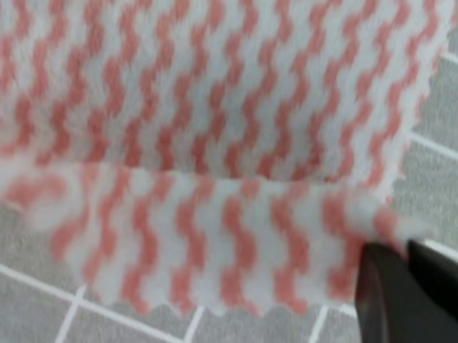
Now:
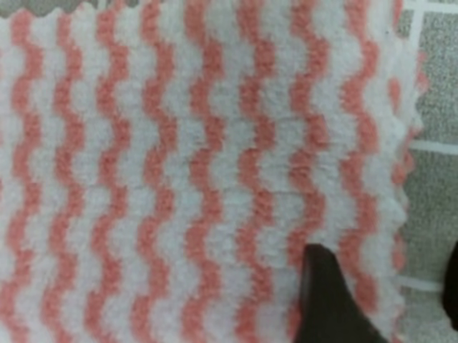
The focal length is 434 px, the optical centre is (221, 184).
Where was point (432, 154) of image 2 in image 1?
[448, 61]
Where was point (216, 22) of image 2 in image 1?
out of view
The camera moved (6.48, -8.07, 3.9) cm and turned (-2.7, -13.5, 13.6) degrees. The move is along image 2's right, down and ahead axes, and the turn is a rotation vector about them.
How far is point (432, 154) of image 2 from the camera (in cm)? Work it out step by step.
Same point in image 1: (448, 61)
Lens distortion: small
Corrected for the turn = (448, 61) rotated by (2.7, 13.5, -13.6) degrees = (557, -57)
Shift in y = -57 - 154 = -211 px
Pixels from centre = -57 - 184 = -241 px
Depth = (focal length * move down - pixels from centre * move ahead) / shift = (434 * (-8.07) - (-241) * 3.9) / (-211) = (-3502.38 - (-939.9)) / (-211) = -2562.48 / (-211) = 12.1 cm
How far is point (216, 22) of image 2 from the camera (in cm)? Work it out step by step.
Same point in image 1: out of view, so can't triangulate
Estimated depth ~ 13.0 cm
